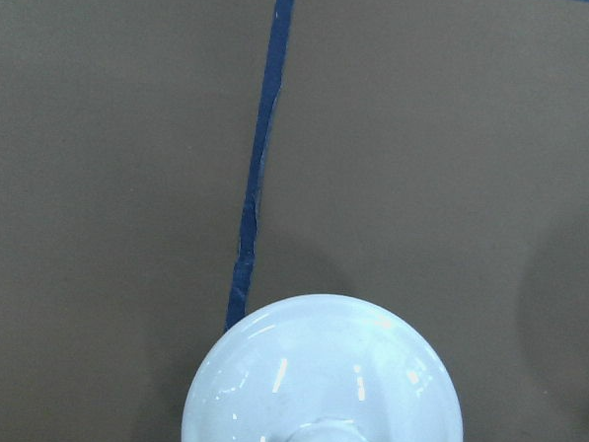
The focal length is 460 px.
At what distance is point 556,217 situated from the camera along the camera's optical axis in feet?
0.775

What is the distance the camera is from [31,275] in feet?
0.767

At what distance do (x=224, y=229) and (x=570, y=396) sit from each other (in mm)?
197

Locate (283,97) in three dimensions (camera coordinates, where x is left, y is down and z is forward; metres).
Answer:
(0.006, -0.064, 0.238)

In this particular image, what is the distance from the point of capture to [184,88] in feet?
0.782

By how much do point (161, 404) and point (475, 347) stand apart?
0.532ft

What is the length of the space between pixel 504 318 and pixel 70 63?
0.853ft

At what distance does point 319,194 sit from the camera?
0.236 metres

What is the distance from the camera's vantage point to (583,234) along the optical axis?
236 millimetres

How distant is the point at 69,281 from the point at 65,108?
90 millimetres

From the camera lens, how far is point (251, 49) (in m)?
0.239

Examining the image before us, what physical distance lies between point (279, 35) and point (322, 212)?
9.5cm

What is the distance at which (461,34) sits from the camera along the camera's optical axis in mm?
240

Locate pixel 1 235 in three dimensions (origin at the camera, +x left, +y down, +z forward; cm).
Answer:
(15.0, 0.7, 23.5)

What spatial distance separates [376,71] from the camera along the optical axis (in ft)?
0.784

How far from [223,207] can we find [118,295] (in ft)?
0.228

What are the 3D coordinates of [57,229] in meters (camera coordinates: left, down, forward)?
(0.121, 0.004, 0.235)

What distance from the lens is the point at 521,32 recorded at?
0.787ft
